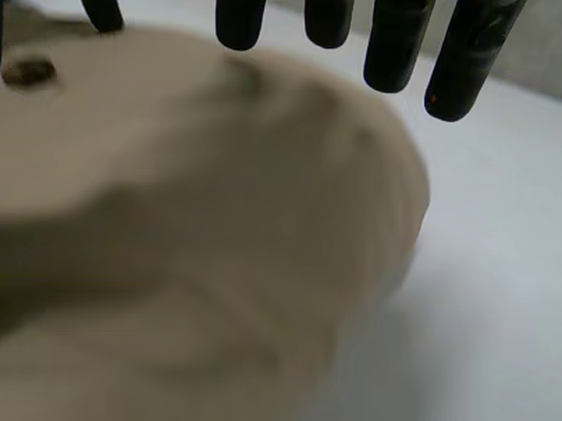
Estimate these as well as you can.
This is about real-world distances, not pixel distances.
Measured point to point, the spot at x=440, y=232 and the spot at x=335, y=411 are 14 centimeters apart.
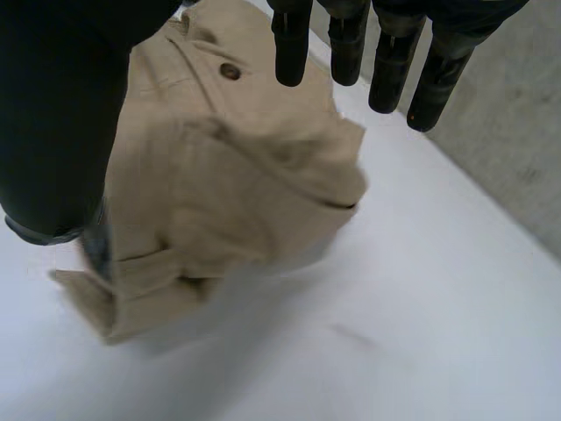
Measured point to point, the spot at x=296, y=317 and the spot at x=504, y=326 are 26 centimeters apart.
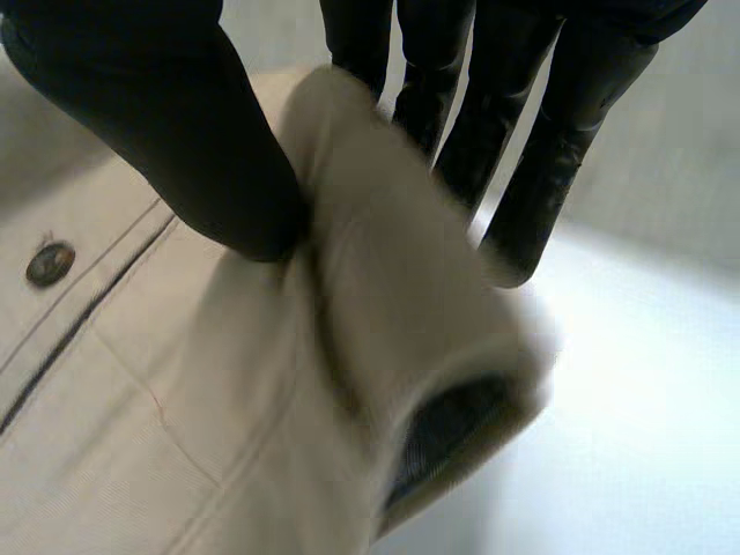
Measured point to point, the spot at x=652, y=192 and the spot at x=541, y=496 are 47 centimeters apart.
